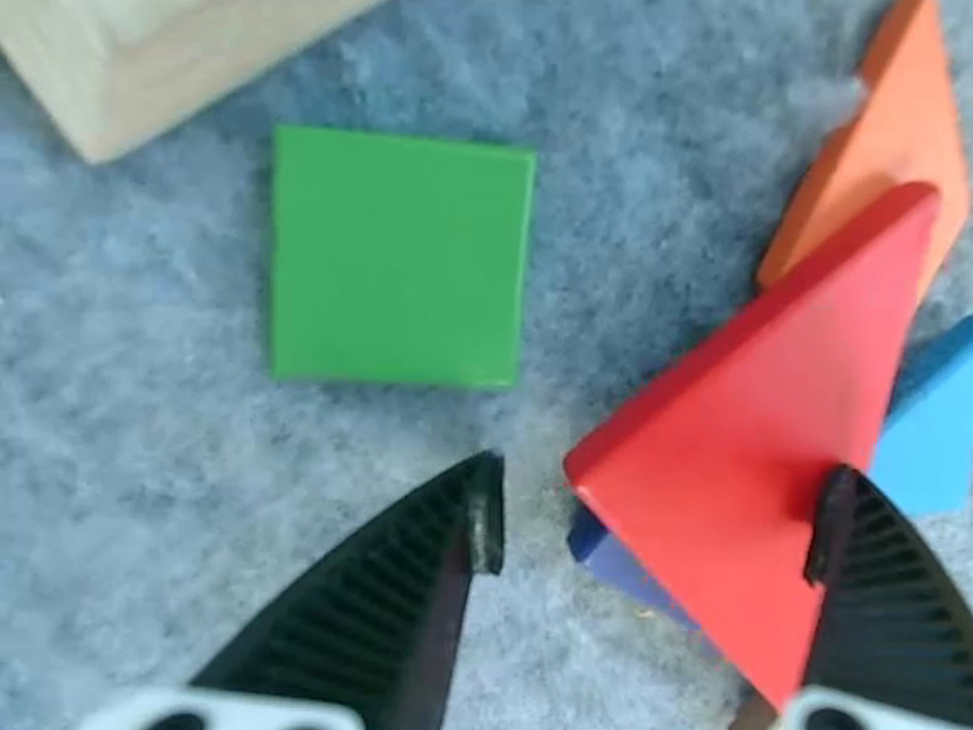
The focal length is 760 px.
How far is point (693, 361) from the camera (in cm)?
10.9
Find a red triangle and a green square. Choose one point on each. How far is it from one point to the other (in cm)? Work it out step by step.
Red triangle: at (768, 437), depth: about 10.9 cm
Green square: at (402, 255), depth: about 10.5 cm
Gap across the image: about 5.8 cm
Depth gap = 10.9 - 10.5 = 0.4 cm
Straight-line distance = sqrt(gap across the image^2 + depth gap^2) = sqrt(5.8^2 + 0.4^2) = 5.8 cm
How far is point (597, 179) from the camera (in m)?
0.12
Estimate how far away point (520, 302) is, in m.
0.11
